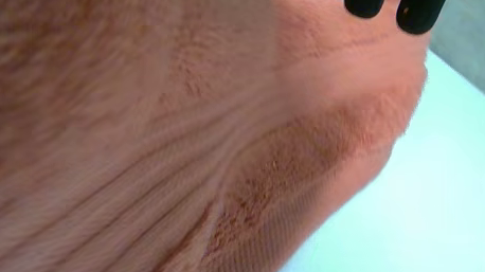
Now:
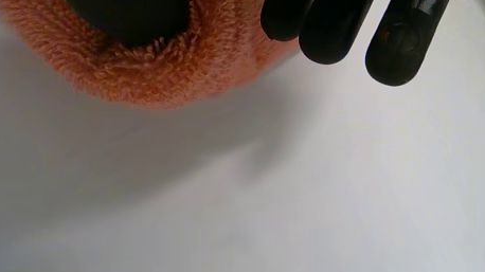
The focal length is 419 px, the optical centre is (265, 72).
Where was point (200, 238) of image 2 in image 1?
out of view
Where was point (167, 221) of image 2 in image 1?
out of view
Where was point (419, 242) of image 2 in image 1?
out of view
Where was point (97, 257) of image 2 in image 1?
out of view
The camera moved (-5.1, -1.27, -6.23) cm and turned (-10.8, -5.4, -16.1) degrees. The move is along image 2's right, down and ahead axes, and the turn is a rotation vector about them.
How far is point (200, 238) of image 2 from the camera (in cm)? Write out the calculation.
Same point in image 1: out of view, so can't triangulate
Depth by eye ≈ 13.9 cm
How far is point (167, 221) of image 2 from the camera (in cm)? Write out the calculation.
Same point in image 1: out of view, so can't triangulate
Depth by eye ≈ 13.4 cm
